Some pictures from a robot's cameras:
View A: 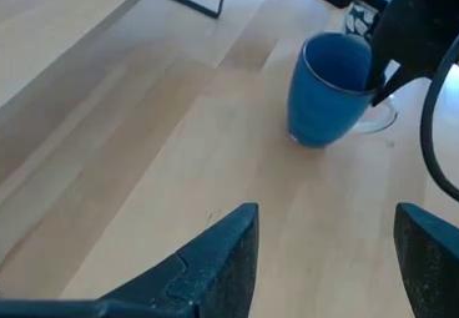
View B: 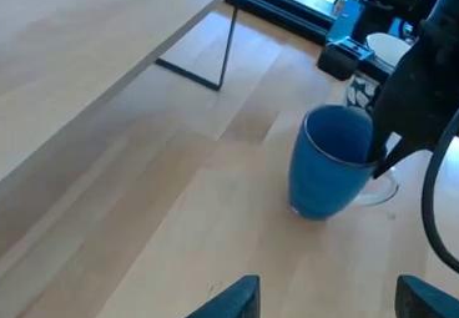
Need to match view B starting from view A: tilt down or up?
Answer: up
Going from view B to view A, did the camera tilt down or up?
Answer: down
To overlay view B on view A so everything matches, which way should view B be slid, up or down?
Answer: up
